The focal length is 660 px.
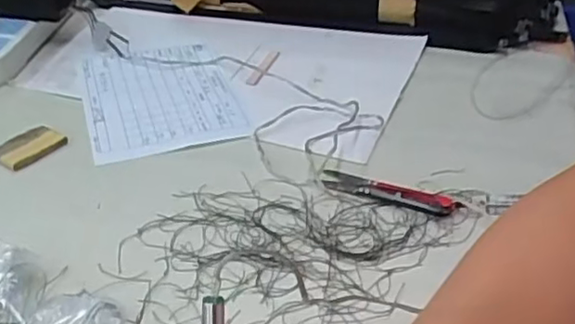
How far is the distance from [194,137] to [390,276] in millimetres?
218

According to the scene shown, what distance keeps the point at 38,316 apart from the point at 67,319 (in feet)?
0.064

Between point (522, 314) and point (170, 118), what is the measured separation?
35.2 centimetres

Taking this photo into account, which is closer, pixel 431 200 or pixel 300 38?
pixel 431 200

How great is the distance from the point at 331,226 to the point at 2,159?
279mm

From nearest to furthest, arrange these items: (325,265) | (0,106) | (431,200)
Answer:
(325,265)
(431,200)
(0,106)

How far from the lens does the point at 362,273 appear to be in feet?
1.403

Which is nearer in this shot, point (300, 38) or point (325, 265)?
point (325, 265)

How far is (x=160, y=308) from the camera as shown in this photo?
407mm

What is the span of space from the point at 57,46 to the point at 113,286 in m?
0.386

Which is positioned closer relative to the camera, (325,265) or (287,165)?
(325,265)

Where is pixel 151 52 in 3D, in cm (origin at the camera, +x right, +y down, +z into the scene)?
(-14.2, -11.4, 68.6)

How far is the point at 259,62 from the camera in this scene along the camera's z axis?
66.1cm

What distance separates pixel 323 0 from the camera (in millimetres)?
724

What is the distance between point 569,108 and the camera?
0.590m

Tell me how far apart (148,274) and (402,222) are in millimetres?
179

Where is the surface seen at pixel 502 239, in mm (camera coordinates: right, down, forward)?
(120, 44, 373)

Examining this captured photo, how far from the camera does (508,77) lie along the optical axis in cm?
64.6

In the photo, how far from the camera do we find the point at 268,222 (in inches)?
18.44

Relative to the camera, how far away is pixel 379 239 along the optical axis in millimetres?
452

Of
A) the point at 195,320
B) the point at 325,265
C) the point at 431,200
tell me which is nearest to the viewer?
the point at 195,320

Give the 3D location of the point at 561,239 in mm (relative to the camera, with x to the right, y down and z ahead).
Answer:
(150, 43, 364)

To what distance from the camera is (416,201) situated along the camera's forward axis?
47.9cm
